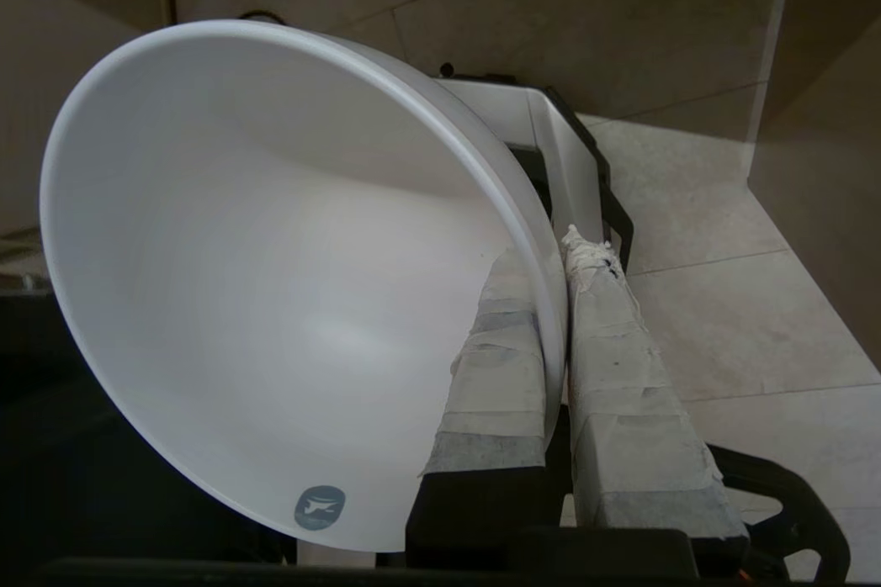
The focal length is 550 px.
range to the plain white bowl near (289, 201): 0.163 meters
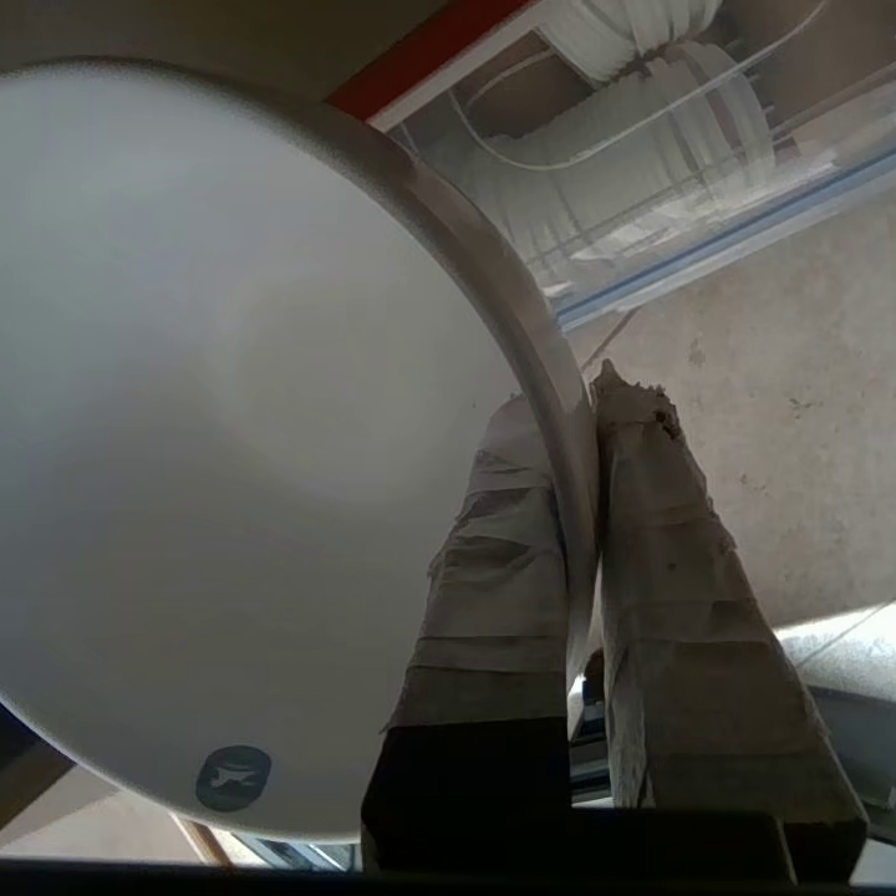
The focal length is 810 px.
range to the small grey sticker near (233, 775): 0.142 meters
